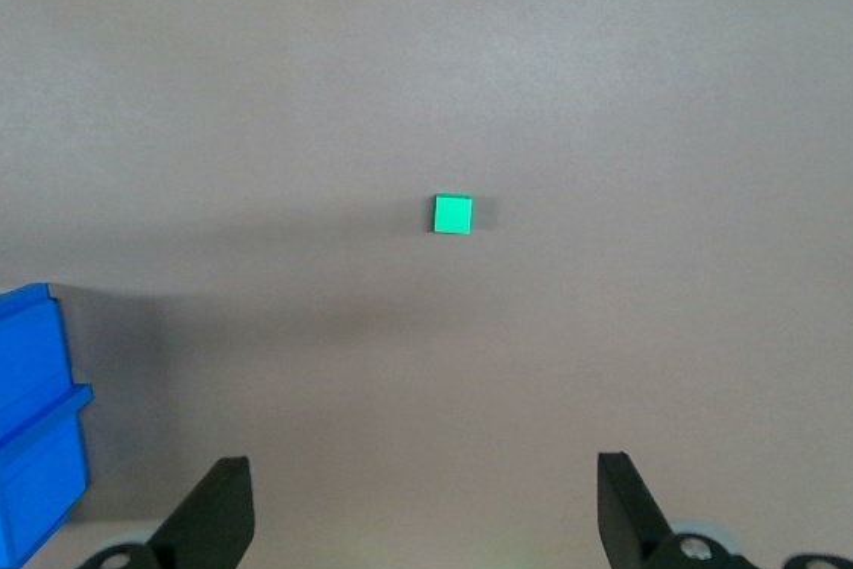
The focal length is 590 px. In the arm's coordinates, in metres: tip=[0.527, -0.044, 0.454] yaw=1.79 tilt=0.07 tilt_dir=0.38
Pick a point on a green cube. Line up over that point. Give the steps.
Green cube: at (452, 209)
Where the gripper would land: (444, 229)
Offset right in the picture: about 0.009 m
Offset up in the picture: about 0.021 m
Picture right, in the arm's axes = (cos(yaw), sin(yaw)) = (cos(1.79), sin(1.79)) = (-0.217, 0.976)
Picture up, in the arm's axes = (-sin(yaw), cos(yaw)) = (-0.976, -0.217)
Move = offset right * picture right + offset up * picture up = 0.009 * (-0.217, 0.976) + 0.021 * (-0.976, -0.217) = (-0.022, 0.004) m
Target = tip + move = (0.527, -0.044) + (-0.022, 0.004) = (0.505, -0.040) m
Distance to move = sqrt((-0.022)^2 + 0.004^2) = 0.022 m
Already lined up (within 0.02 m)? 0.022 >= 0.02, so no
